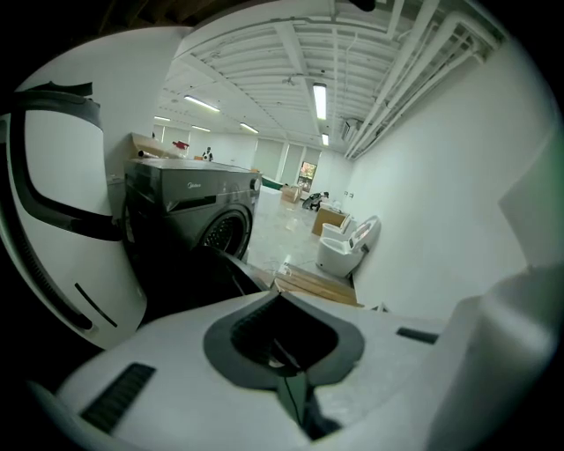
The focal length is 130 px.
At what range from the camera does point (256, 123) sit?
4327mm

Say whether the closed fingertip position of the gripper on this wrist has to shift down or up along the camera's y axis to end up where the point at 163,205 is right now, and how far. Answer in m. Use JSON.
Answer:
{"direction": "up", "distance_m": 0.112}

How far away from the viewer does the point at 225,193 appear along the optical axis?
50.8 cm

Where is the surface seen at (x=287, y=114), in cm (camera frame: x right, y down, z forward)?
(21.3, -318.8, 309.0)

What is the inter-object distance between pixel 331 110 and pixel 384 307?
11.708 ft

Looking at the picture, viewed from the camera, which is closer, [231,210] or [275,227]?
[231,210]

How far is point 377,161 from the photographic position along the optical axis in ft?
7.223

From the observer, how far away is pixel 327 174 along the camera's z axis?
16.328 ft

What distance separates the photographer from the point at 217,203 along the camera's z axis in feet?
1.598

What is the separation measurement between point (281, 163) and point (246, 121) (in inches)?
85.64

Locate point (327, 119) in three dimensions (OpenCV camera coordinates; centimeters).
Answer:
(122.7, -279.4, 279.2)

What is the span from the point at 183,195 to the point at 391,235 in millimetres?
1706

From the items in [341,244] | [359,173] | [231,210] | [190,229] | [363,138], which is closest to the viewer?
[190,229]

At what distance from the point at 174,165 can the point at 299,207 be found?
4840 mm

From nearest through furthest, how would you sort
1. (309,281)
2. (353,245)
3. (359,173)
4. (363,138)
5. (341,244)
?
(309,281), (353,245), (341,244), (363,138), (359,173)

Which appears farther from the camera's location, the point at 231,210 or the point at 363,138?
the point at 363,138

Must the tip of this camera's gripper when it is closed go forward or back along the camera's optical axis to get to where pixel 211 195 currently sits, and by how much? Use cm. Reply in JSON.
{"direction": "forward", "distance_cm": 33.6}

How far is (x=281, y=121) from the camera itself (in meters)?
3.712

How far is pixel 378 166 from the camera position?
209.6 centimetres

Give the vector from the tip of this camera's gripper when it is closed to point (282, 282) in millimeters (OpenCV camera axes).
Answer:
(14, 508, 1160)

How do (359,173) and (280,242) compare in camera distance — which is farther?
(359,173)

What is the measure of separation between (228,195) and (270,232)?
2069 mm

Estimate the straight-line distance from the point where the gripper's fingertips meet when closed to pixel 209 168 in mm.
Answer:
466

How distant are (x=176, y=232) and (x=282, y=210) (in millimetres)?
3766

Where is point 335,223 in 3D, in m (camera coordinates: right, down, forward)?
(1.197, -0.069, 2.756)

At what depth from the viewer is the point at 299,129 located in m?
4.035

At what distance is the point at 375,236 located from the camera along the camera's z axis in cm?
150.3
